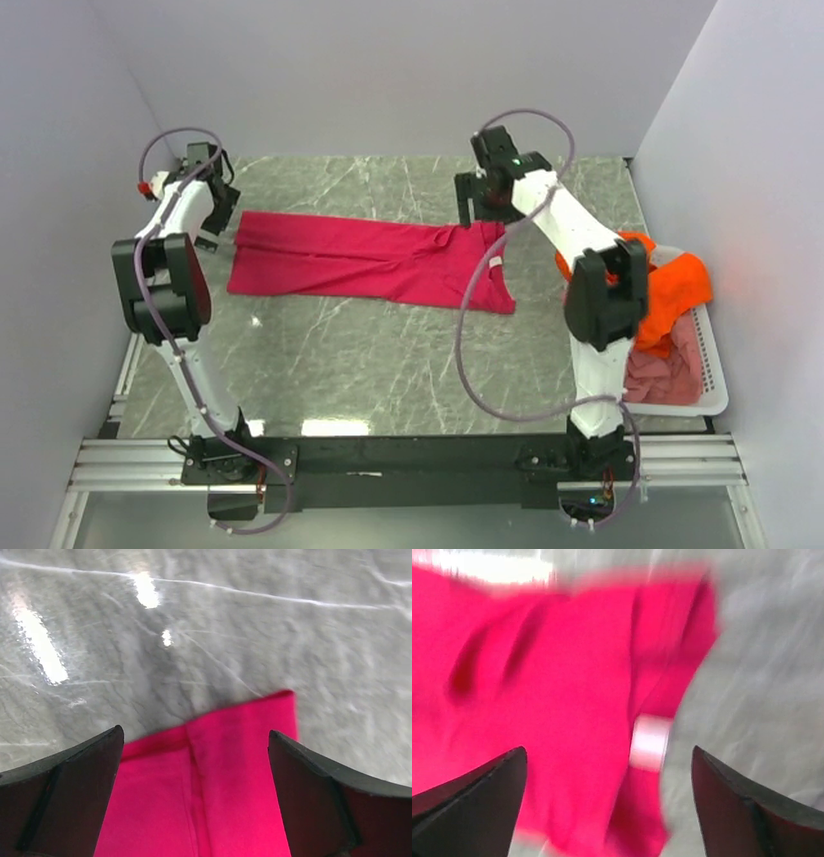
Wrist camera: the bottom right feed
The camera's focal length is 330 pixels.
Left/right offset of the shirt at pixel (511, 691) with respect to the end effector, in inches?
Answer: left by 3.1
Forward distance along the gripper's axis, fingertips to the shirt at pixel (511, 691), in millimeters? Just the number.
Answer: 94
